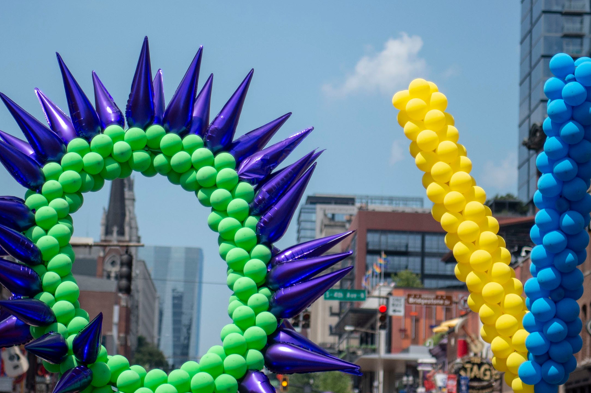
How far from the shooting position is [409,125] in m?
10.1

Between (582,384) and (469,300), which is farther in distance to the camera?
(582,384)

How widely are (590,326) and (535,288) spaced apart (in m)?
47.0

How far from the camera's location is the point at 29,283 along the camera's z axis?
350 inches

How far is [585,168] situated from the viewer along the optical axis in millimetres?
9500

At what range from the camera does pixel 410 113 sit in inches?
399

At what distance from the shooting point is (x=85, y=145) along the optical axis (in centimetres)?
922

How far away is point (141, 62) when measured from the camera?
9.33 m

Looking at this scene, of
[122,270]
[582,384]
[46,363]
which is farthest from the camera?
[582,384]

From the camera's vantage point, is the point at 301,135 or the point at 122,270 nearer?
the point at 301,135

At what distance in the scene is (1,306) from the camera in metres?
8.71

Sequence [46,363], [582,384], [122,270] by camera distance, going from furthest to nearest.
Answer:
[582,384] > [122,270] > [46,363]

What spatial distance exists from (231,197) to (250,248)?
0.36 m

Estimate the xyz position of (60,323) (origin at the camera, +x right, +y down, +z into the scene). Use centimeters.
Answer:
(-144, 78, 884)

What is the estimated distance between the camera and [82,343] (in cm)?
866

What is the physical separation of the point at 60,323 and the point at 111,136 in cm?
128

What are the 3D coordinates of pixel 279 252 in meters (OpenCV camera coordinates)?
(-0.11, 0.36, 9.32)

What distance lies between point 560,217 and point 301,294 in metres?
1.77

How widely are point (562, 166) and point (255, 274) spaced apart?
2104mm

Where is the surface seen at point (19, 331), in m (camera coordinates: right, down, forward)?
(-1.69, 0.83, 8.84)

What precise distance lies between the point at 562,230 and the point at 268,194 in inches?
74.9

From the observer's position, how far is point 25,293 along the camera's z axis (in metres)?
8.94

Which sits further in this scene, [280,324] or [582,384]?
[582,384]
